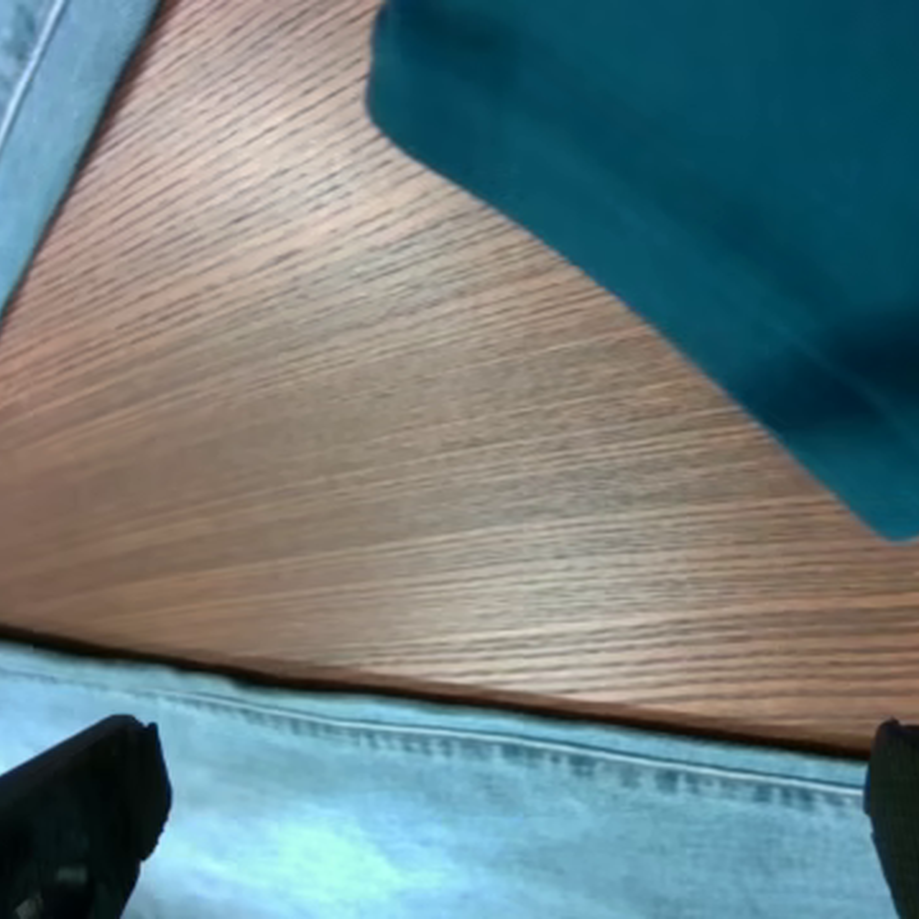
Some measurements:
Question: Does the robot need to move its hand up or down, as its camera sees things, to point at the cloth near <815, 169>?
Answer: up

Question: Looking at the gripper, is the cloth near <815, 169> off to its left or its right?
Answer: right

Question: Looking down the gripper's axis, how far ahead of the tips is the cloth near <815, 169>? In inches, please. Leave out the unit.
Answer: 3.6

